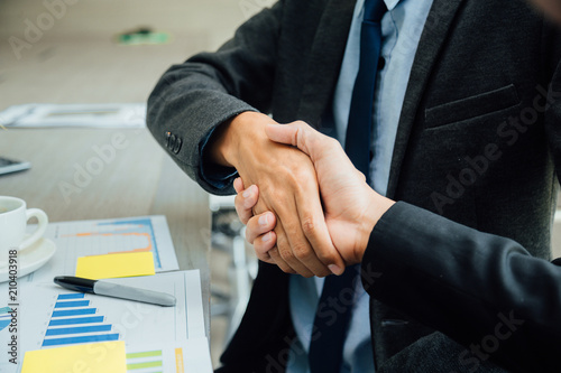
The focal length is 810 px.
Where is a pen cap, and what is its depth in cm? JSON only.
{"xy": [75, 283], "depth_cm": 80.9}
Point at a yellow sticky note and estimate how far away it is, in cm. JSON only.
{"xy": [116, 266], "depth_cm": 86.1}
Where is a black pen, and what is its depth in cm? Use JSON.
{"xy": [115, 290], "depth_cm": 79.7}
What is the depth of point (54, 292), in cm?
80.9
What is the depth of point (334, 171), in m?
0.845
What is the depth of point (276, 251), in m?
0.877
